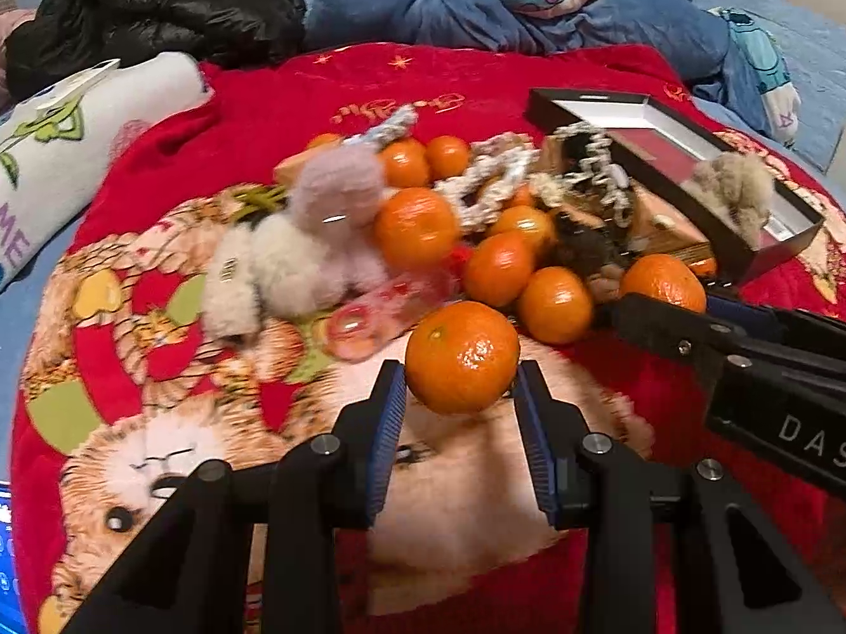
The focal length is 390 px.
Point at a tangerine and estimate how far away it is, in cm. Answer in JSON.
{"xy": [462, 355], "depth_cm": 11.3}
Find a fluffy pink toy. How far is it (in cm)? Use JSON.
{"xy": [338, 189], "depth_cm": 14.6}
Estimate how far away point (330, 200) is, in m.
0.149
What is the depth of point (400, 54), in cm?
55.1
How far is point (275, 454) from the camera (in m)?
0.130
